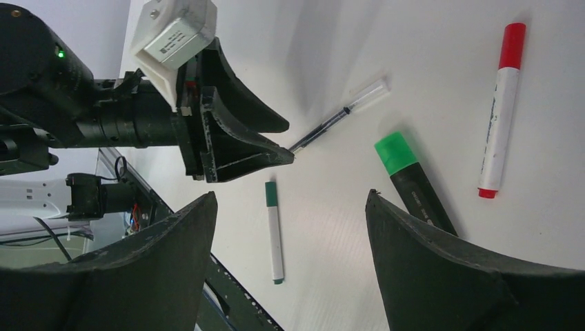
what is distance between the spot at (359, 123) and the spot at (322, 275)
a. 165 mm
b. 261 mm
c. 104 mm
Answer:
a
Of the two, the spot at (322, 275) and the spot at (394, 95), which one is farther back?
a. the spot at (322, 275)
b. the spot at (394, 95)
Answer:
a
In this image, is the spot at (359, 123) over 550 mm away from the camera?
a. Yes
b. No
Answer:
b
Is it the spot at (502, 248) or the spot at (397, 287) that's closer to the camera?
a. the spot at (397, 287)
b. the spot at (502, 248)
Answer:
a
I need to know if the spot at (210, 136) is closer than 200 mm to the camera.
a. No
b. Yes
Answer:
a
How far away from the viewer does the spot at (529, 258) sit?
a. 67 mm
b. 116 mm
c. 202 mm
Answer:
c
